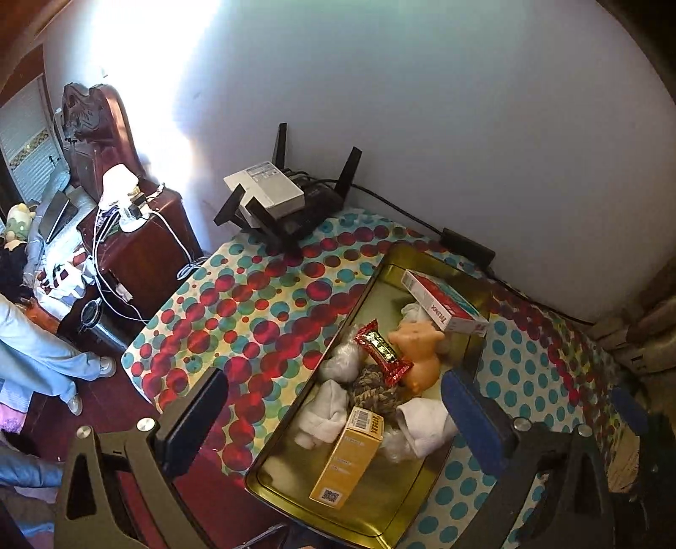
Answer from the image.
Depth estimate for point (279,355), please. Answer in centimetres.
about 29.5 cm

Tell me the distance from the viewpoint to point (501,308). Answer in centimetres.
about 34.7 cm

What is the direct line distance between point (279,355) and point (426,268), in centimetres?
about 22.4 cm

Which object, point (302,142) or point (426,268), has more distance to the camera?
point (302,142)

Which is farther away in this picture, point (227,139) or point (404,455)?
point (227,139)

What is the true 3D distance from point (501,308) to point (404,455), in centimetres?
about 27.5 cm

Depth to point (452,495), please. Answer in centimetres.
about 20.4 cm

